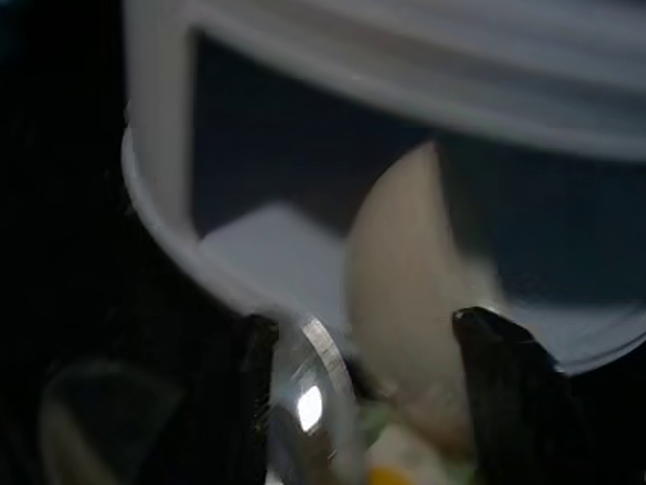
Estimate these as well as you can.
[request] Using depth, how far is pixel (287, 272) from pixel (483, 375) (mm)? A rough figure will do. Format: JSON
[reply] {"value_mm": 115}
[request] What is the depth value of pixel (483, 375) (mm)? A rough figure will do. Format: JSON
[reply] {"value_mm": 97}
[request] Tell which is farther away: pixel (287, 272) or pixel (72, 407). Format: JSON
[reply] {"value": "pixel (287, 272)"}
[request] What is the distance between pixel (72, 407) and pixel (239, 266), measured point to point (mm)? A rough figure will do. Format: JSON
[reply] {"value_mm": 75}
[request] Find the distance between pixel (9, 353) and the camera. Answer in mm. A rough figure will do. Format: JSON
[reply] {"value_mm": 190}
